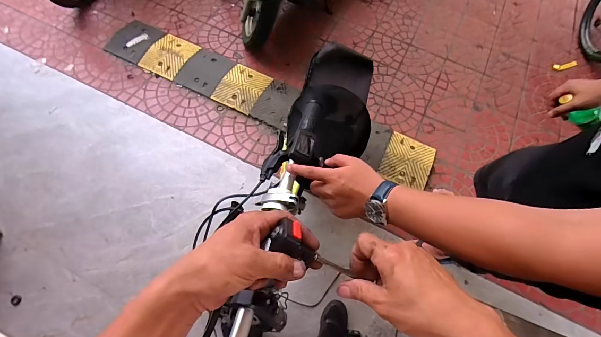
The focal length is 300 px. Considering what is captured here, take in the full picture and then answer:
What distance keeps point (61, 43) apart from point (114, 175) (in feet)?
3.104

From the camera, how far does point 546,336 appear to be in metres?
0.935

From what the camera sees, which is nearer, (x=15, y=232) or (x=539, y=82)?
(x=15, y=232)

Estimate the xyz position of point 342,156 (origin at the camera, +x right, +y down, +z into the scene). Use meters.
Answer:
(0.072, -0.022, 0.524)

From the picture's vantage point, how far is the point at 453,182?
154.3 centimetres

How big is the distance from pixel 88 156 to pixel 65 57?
692 mm

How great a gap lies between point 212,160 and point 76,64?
1.022 meters

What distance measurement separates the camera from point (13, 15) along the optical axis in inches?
73.40

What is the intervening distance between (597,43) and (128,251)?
2.970 m

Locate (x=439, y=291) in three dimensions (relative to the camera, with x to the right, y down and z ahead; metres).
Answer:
(0.136, 0.121, 0.297)

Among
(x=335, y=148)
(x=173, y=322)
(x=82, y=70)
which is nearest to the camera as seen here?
(x=173, y=322)

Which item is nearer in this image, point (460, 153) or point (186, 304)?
point (186, 304)

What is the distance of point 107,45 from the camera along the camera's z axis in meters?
1.784

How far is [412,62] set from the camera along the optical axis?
188.5 centimetres

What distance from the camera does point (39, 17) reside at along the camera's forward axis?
1862 millimetres

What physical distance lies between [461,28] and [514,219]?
2.165 metres

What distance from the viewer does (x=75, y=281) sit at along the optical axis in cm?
126.9

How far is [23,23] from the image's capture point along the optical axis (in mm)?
1836

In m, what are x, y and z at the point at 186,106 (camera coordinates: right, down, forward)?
(-0.615, -0.337, 1.639)

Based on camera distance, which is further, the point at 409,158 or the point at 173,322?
the point at 409,158

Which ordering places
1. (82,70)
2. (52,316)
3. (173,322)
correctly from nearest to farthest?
1. (173,322)
2. (52,316)
3. (82,70)

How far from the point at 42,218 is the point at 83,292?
46.2 centimetres

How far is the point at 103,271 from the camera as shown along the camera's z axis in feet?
4.265
